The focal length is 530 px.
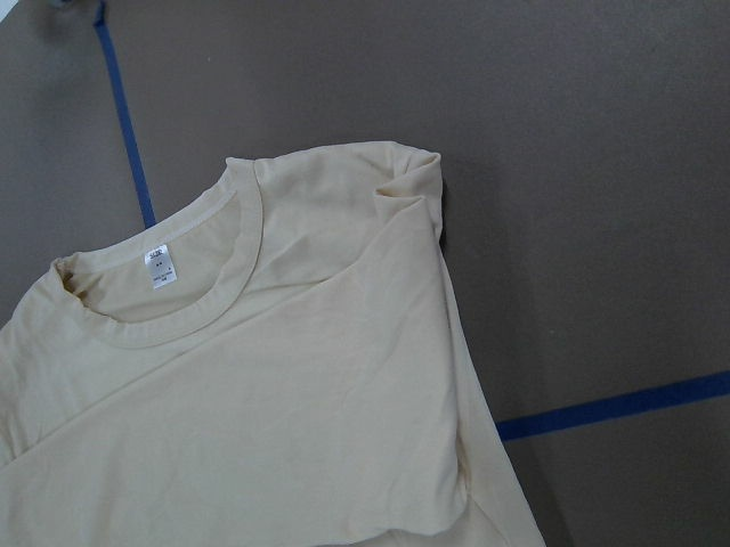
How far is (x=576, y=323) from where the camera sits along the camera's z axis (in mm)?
254

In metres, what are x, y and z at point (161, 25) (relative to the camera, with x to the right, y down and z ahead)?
(-0.142, -0.171, 0.364)

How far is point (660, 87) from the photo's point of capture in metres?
0.242

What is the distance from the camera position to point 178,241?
0.352m

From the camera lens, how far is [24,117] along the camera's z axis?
420mm

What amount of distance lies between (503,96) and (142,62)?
25.6 cm

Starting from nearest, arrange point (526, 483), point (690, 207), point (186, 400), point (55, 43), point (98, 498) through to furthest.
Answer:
point (690, 207)
point (526, 483)
point (186, 400)
point (98, 498)
point (55, 43)

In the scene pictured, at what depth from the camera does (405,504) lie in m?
0.263

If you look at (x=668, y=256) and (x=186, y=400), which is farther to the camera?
(x=186, y=400)

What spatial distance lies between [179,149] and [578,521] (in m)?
0.321

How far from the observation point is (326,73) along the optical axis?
1.025ft

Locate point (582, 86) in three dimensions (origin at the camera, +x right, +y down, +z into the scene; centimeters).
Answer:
(10.5, -9.0, 25.6)

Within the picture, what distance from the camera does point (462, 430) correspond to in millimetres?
253

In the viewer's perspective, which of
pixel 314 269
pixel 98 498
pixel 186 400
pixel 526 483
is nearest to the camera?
pixel 526 483

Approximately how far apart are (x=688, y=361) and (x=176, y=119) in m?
0.332

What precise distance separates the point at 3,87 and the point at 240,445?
0.357 meters

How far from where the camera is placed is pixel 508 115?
0.270 meters

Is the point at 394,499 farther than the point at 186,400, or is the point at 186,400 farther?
the point at 186,400

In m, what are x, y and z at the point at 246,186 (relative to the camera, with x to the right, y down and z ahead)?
(-0.074, -0.053, 0.325)

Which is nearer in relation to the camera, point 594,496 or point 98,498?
point 594,496

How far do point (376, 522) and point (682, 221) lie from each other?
0.210m

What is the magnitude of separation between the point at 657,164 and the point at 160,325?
0.308 metres

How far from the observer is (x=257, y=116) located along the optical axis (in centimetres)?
33.1
